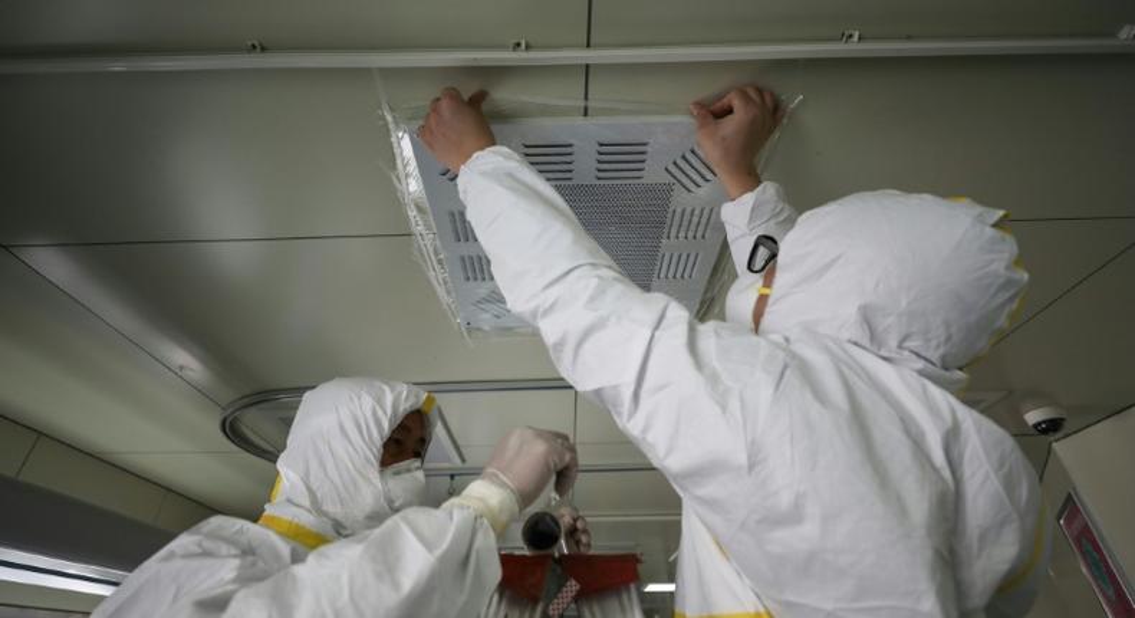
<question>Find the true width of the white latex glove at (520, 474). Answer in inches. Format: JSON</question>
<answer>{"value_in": 3.6}</answer>
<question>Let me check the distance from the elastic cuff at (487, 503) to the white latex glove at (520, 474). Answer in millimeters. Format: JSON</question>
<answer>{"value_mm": 71}</answer>
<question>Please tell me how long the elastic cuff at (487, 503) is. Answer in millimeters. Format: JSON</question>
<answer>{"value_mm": 86}</answer>
